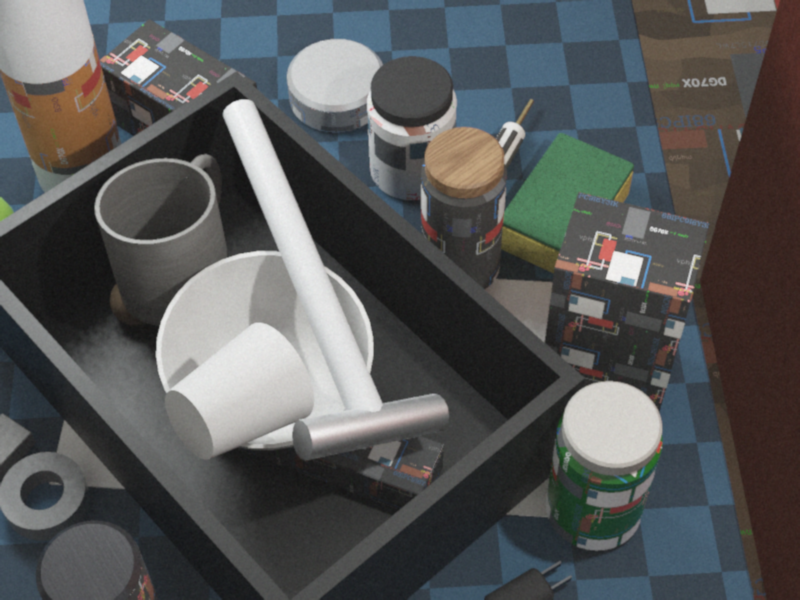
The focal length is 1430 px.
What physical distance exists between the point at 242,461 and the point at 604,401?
28.5 centimetres

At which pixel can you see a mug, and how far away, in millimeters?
(156, 214), 1105 millimeters

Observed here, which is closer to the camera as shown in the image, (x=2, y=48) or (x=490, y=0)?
(x=2, y=48)

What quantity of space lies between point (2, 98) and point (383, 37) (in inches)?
13.65

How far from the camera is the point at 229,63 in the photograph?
1297 mm

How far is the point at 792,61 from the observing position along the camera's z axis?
4.811 feet

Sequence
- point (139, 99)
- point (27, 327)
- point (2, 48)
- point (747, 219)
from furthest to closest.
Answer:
point (747, 219)
point (139, 99)
point (2, 48)
point (27, 327)

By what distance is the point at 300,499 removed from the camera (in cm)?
104.9

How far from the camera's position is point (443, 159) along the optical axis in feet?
3.43

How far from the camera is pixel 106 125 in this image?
1.16m

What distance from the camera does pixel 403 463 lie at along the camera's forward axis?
3.356 ft

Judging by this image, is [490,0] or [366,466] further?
[490,0]

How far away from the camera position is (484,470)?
0.95 meters

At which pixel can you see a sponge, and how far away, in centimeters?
(556, 195), 116.0 centimeters

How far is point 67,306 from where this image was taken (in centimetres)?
114.6

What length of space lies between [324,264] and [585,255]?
27.5cm

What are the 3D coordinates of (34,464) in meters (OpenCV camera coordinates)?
(-0.268, 0.121, 1.050)

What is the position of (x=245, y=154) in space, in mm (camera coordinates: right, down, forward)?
(-114, -107, 1053)

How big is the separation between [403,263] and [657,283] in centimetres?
20.3
